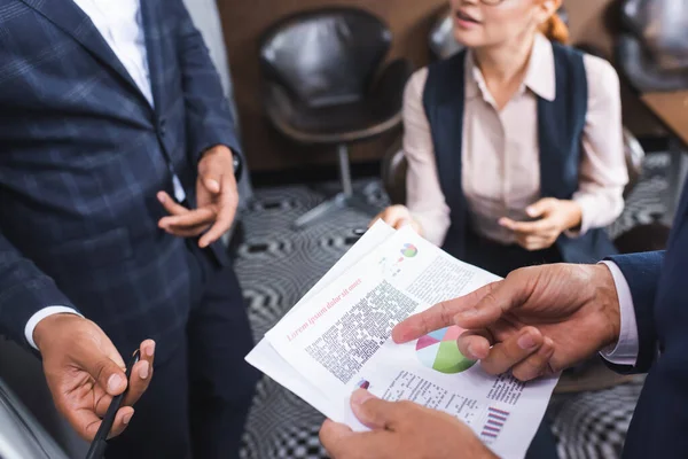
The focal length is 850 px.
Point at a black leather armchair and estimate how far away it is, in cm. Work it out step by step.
Location: (331, 86)
Edges: (325, 10), (343, 205)
Size in pixels = √((343 - 325)² + (205 - 10)²) = 196 px
True size ≈ 70.0 cm
Depth = focal length · true size / size in pixels = 850 · 70.0 / 196 = 303.6 cm
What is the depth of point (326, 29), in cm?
304.9
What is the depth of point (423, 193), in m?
1.594
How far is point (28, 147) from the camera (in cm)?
122.0
